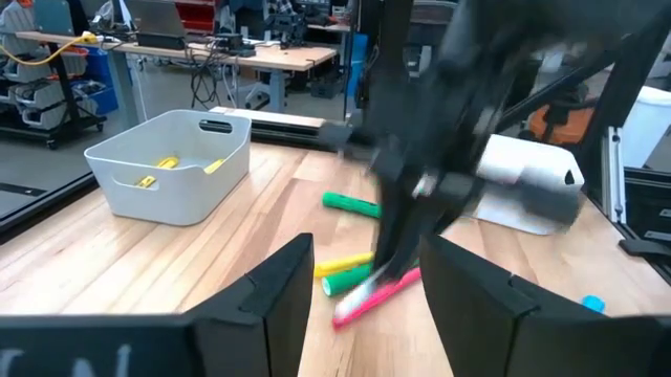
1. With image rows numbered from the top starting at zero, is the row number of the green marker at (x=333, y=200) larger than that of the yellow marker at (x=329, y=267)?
no
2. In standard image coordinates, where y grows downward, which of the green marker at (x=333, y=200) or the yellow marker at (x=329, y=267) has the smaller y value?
the green marker
